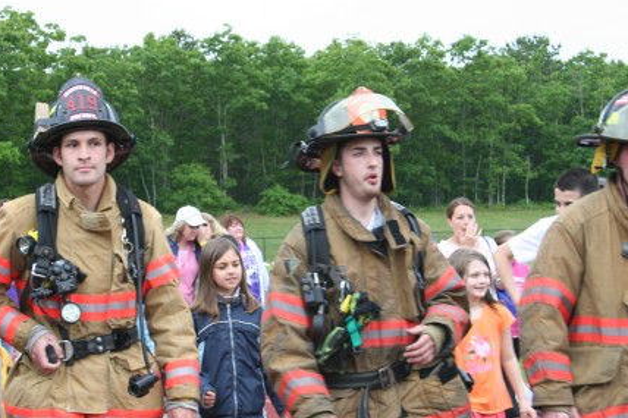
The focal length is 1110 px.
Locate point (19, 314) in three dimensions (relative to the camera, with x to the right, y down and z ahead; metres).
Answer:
(-1.37, 0.49, 5.16)

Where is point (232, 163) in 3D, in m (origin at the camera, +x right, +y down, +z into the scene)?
(-5.38, -3.00, 73.37)

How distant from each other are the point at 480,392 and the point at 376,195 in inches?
103

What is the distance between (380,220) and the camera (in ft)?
17.5

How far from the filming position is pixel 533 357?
16.6 feet

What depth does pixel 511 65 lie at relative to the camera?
256 ft

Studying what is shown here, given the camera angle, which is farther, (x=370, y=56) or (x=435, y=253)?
(x=370, y=56)

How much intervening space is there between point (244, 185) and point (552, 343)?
68516 mm

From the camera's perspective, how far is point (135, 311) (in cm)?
524

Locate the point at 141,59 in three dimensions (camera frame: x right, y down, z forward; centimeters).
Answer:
(-1066, -925, 6872)

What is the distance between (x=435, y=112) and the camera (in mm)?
75466

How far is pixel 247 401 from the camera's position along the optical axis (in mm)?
6973

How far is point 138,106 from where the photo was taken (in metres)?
67.6

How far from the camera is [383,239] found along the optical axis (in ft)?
16.9

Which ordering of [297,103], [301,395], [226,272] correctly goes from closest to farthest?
1. [301,395]
2. [226,272]
3. [297,103]

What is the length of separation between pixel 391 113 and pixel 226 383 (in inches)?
95.2

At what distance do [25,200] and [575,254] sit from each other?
8.65 ft

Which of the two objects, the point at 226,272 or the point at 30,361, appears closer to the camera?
the point at 30,361

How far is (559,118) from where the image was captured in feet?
259

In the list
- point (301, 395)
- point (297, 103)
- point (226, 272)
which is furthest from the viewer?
point (297, 103)

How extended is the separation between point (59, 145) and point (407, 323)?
192 cm

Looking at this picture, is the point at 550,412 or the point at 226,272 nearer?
the point at 550,412

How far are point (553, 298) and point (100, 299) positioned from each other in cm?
210
